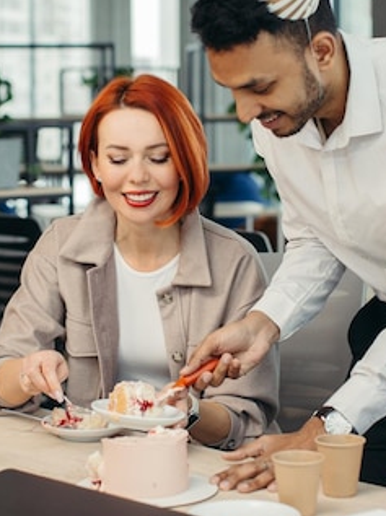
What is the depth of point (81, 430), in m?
2.154
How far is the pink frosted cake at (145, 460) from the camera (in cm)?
179.2
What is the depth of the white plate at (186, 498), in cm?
181.0
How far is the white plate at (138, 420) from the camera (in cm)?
205.5
